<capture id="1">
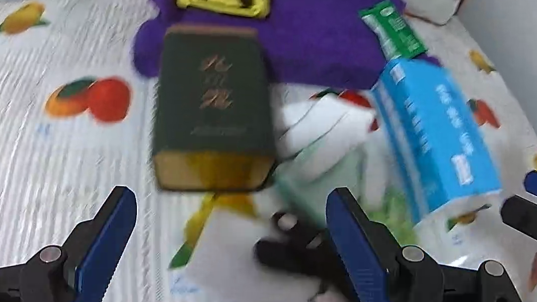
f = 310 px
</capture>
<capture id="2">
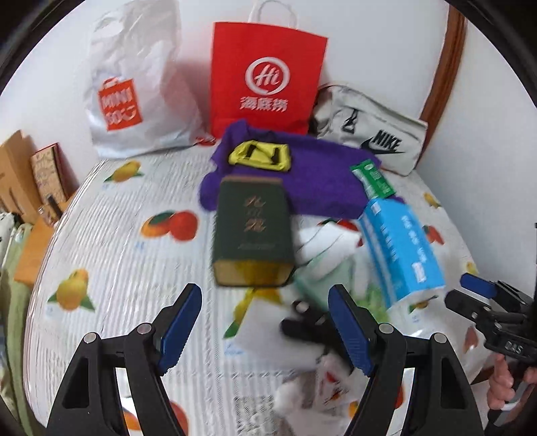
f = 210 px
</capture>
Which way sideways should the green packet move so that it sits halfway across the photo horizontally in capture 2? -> left
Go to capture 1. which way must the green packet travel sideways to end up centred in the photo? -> left
